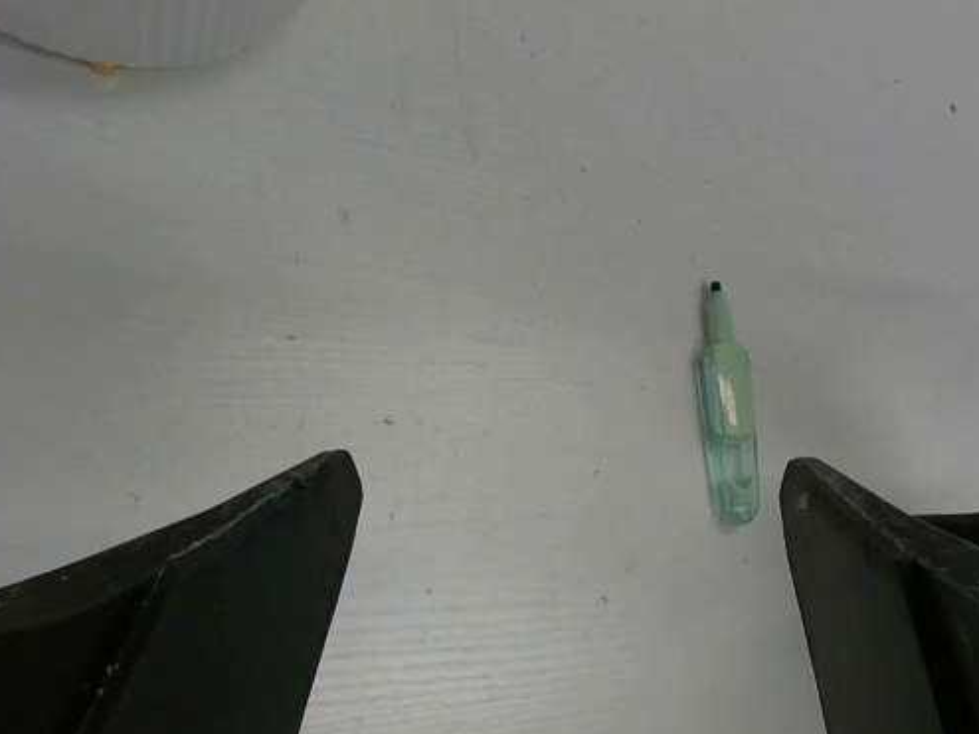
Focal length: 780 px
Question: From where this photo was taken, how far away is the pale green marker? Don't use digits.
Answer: Thirty-seven centimetres.

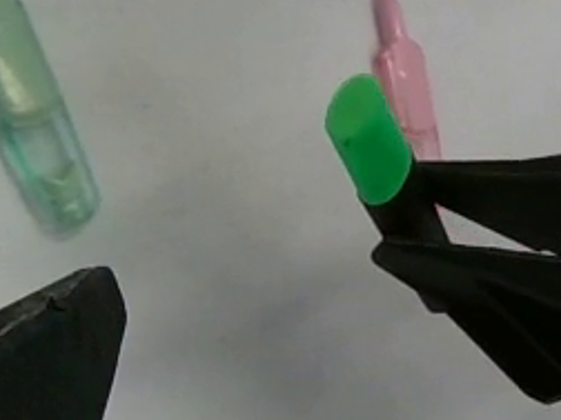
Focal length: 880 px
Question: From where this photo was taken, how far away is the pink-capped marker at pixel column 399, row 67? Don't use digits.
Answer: Forty-three centimetres.

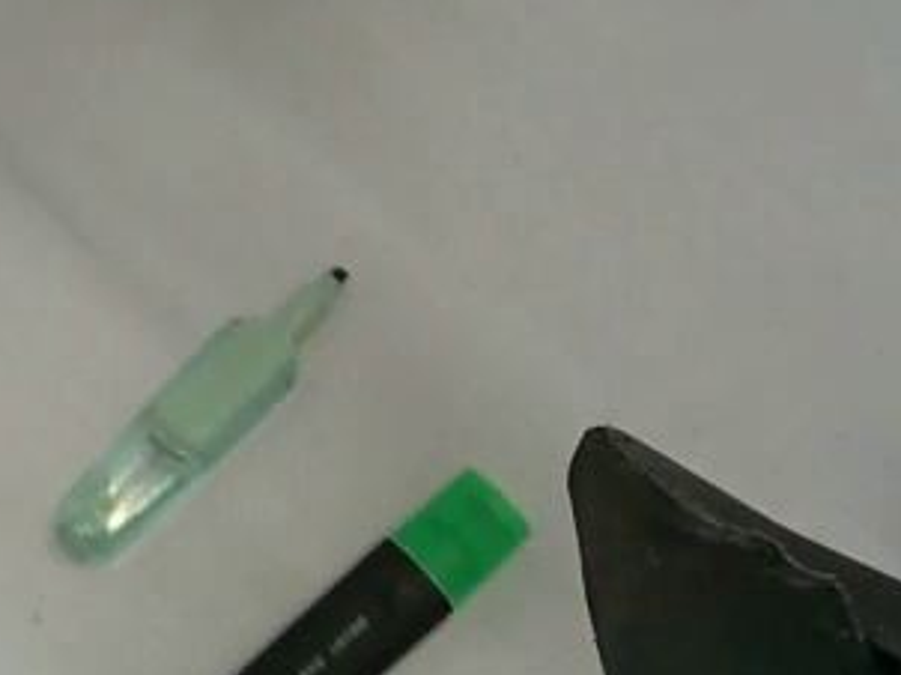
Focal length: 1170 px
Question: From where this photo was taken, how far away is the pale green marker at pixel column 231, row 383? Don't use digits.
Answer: Thirty-four centimetres.

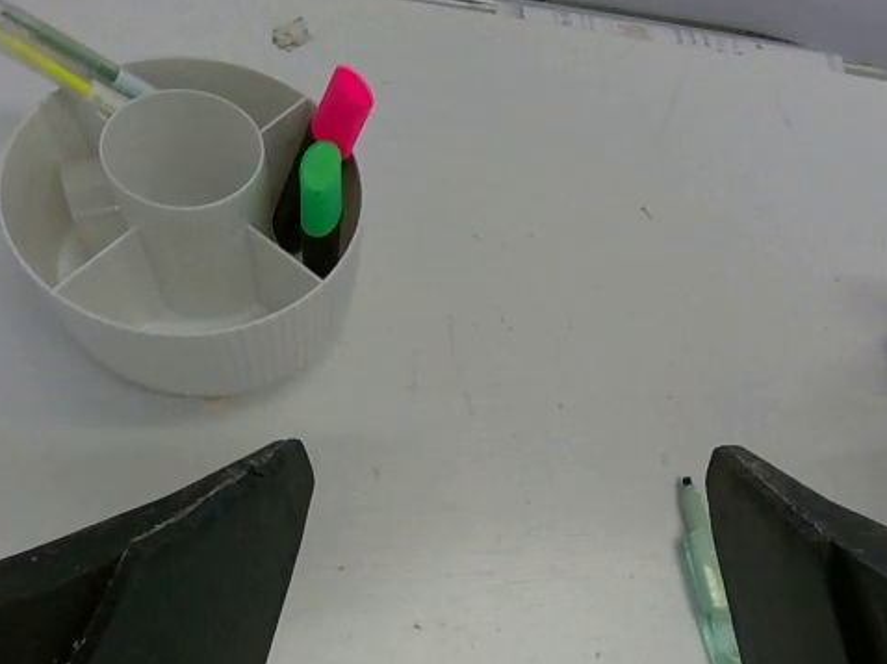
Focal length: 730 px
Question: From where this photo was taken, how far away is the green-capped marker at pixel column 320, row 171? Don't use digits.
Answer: Twenty-nine centimetres.

